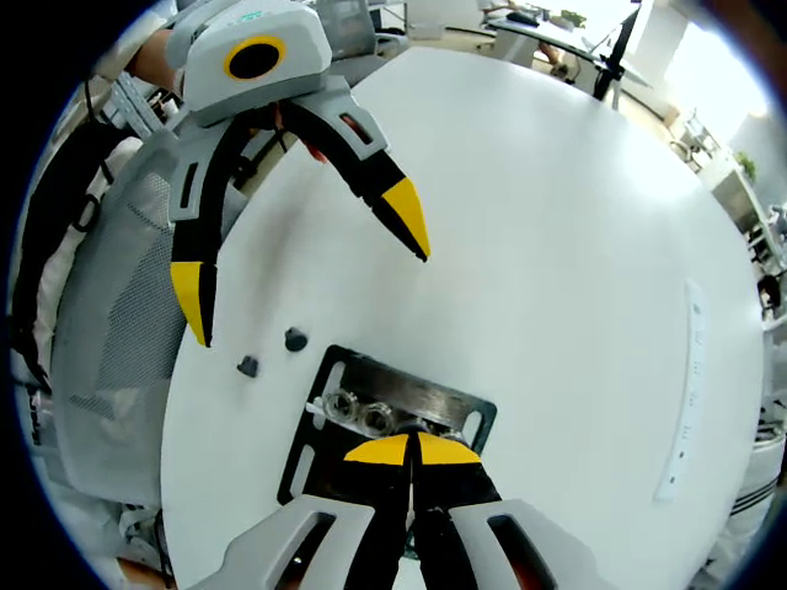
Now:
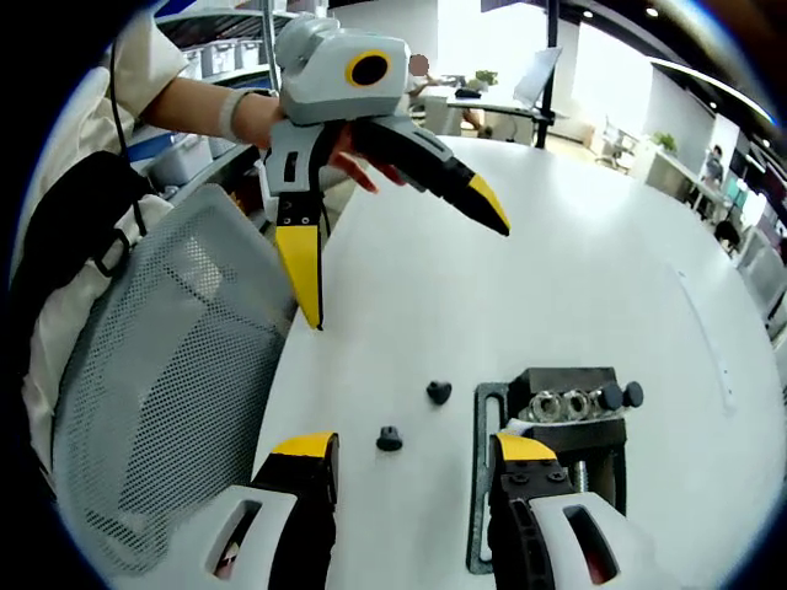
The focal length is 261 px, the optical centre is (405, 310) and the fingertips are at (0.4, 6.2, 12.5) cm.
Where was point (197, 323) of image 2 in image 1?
[153, 245]
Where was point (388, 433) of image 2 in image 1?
[246, 362]
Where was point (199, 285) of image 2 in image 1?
[156, 213]
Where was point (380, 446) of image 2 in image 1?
[240, 371]
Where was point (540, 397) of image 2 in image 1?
[342, 396]
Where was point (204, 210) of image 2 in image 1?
[158, 152]
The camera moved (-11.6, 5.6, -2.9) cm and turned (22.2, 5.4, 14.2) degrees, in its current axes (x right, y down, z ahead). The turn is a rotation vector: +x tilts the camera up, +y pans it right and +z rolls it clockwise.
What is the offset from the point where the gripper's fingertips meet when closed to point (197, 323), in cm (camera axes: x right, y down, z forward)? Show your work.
Match in image 1: (153, 245)
Lens distortion: too large to triangulate
Estimated depth ≈ 18.7 cm
Right of the camera ≈ -19.4 cm
Down from the camera ≈ 1.2 cm
From the fingertips = (right, down, depth) − fingertips = (-19.4, 1.2, 18.7) − (0.4, 6.2, 12.5) = (-19.8, -5.0, 6.2) cm
Would the fingertips close on that exact spot? no
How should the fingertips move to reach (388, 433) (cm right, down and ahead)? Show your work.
Match in image 1: (246, 362)
Lens distortion: too large to triangulate
Estimated depth ≈ 17.1 cm
Right of the camera ≈ -1.2 cm
Down from the camera ≈ 8.7 cm
From the fingertips = (right, down, depth) − fingertips = (-1.2, 8.7, 17.1) − (0.4, 6.2, 12.5) = (-1.6, 2.5, 4.6) cm
Would the fingertips close on that exact spot? no
